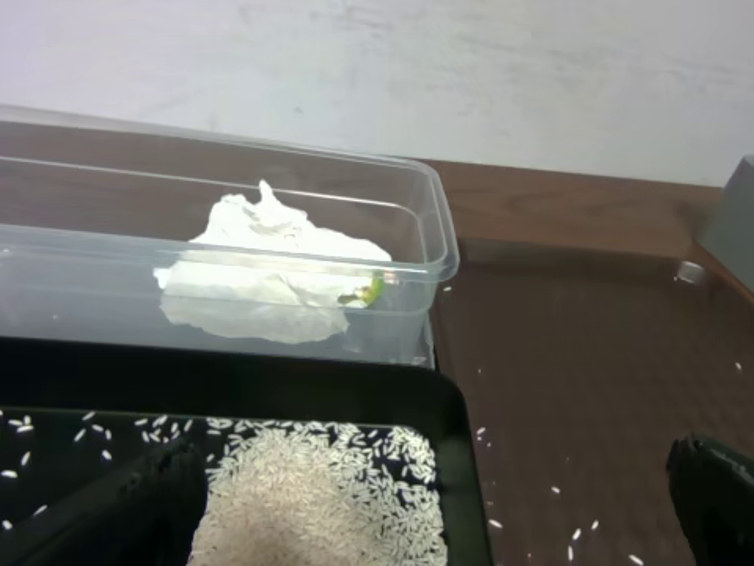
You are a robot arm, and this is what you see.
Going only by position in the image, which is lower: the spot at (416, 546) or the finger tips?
the spot at (416, 546)
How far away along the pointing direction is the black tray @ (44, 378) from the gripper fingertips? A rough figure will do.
13 centimetres
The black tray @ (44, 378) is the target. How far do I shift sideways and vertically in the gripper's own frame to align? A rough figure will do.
left: 19 centimetres, down: 8 centimetres
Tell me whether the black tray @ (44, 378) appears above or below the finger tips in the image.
above
